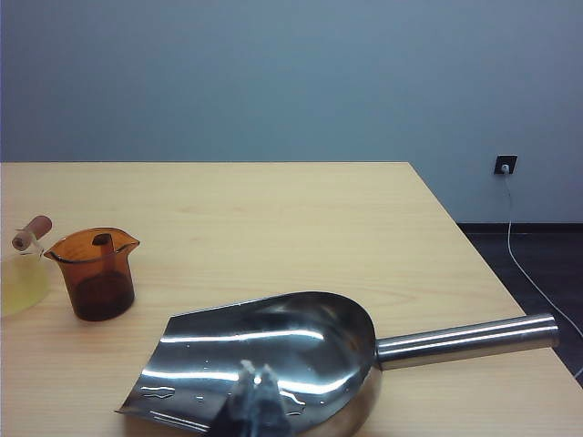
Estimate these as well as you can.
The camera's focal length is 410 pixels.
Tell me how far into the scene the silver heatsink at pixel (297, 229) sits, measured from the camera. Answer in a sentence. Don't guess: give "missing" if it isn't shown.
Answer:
missing
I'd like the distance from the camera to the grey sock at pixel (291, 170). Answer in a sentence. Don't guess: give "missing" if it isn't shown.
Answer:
missing
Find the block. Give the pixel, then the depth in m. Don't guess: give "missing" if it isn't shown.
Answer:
missing
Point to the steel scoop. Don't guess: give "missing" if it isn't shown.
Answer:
(273, 356)
